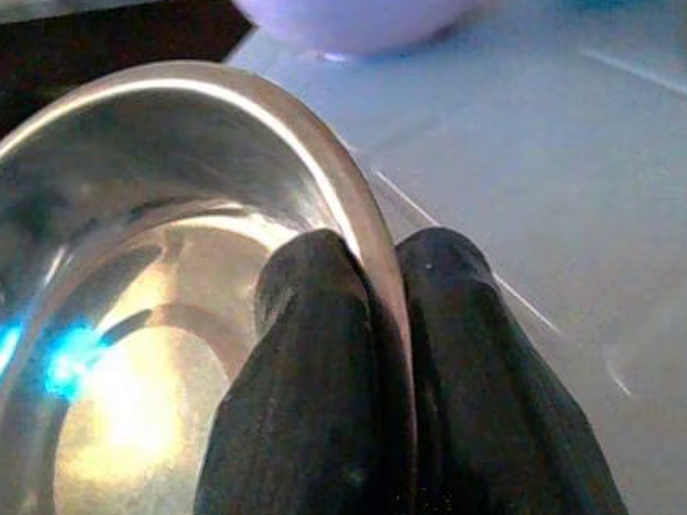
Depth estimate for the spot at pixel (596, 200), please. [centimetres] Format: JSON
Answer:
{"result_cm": 17.5}
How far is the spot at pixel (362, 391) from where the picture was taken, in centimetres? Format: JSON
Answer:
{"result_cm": 6.5}
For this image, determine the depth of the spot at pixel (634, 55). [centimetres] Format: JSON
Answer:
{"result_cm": 23.2}
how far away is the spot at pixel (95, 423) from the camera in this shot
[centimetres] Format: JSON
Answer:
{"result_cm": 15.2}
